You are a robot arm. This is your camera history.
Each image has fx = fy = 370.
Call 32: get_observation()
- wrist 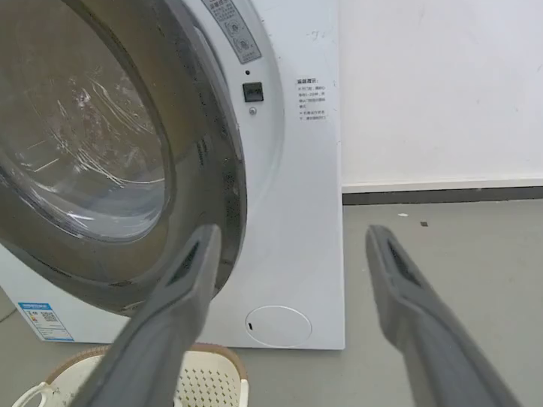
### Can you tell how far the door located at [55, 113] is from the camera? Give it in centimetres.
51.9 cm.

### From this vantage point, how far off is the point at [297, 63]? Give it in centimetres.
It's roughly 39.3 cm from the lens.

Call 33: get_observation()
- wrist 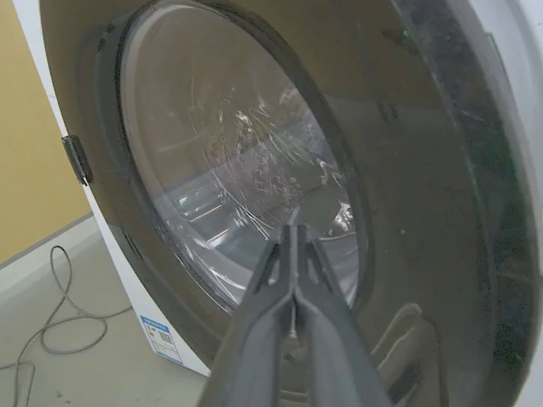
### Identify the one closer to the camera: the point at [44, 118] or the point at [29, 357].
The point at [29, 357] is closer to the camera.

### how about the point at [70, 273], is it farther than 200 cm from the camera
No.

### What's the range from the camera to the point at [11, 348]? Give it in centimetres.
83.8 cm.

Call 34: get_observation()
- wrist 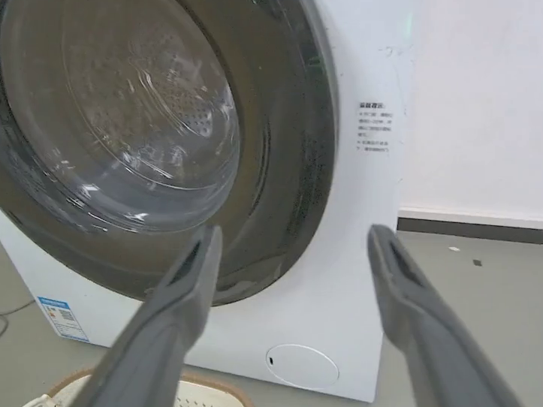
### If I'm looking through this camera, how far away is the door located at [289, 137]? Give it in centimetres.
31.9 cm.

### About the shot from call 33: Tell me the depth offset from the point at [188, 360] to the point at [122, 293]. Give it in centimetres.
Looks like 28.6 cm.

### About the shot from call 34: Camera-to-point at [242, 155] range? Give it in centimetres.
Somewhere near 36.2 cm.

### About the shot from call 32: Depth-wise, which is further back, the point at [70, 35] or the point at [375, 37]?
The point at [375, 37] is more distant.

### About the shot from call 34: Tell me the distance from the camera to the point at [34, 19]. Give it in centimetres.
I'd say 40.8 cm.

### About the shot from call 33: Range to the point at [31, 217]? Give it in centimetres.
It's about 104.4 cm away.

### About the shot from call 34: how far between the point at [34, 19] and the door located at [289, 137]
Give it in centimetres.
They're about 32.1 cm apart.

